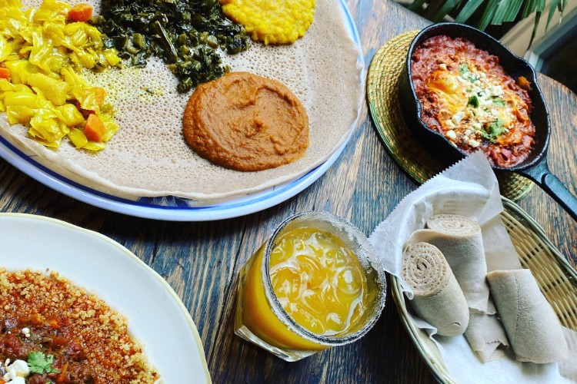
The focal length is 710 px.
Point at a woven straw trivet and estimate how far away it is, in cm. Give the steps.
Location: (399, 129)
Edges: (368, 69), (513, 200)
Size in pixels = √((513 - 368)² + (200 - 69)²) = 195 px
Physical size ≈ 17.2 cm
Depth = focal length × physical size / size in pixels = 710 × 17.2 / 195 = 62.6 cm
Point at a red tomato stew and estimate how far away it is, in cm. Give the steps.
Location: (472, 100)
Edges: (418, 46), (526, 157)
Size in pixels = √((526 - 418)² + (157 - 46)²) = 155 px
Physical size ≈ 13.9 cm
Depth = focal length × physical size / size in pixels = 710 × 13.9 / 155 = 63.7 cm
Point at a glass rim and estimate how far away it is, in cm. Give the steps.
Location: (371, 264)
Edges: (295, 213), (353, 339)
Size in pixels = √((353 - 295)² + (339 - 213)²) = 139 px
Physical size ≈ 8.7 cm
Depth = focal length × physical size / size in pixels = 710 × 8.7 / 139 = 44.4 cm
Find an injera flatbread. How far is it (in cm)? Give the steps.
Location: (435, 289)
Edges: (412, 245), (457, 335)
Size in pixels = √((457 - 412)² + (335 - 245)²) = 101 px
Physical size ≈ 7.0 cm
Depth = focal length × physical size / size in pixels = 710 × 7.0 / 101 = 49.2 cm
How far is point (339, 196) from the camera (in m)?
0.578
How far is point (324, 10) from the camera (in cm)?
63.1
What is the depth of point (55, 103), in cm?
49.5
